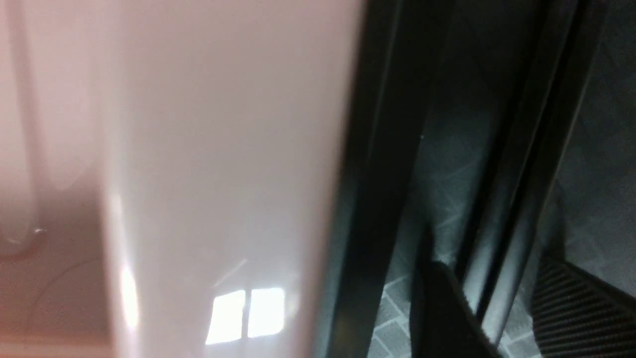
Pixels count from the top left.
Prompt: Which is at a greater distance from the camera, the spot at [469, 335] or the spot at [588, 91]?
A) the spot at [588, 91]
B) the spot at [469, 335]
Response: A) the spot at [588, 91]

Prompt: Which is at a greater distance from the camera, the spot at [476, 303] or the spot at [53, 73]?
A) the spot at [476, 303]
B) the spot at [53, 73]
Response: A) the spot at [476, 303]

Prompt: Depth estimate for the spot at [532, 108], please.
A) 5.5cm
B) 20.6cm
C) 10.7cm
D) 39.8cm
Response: C) 10.7cm

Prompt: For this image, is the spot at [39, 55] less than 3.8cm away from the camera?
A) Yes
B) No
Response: B) No

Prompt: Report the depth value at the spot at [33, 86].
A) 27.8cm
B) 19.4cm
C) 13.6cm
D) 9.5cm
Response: D) 9.5cm

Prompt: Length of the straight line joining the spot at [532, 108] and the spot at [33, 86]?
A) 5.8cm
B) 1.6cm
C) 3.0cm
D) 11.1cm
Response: D) 11.1cm

